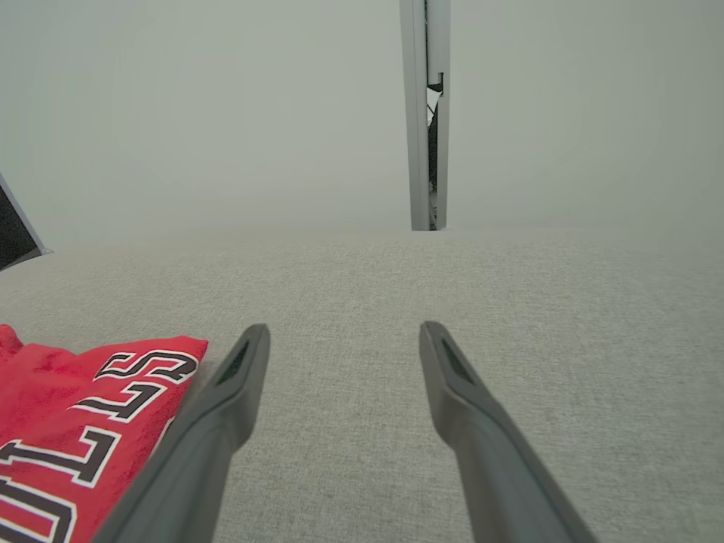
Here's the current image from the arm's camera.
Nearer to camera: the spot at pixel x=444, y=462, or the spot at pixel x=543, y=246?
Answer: The spot at pixel x=444, y=462 is nearer the lens.
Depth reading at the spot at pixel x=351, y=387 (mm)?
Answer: The camera is 226 mm from the spot at pixel x=351, y=387.
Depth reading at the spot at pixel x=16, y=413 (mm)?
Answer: Roughly 200 mm from the viewpoint.
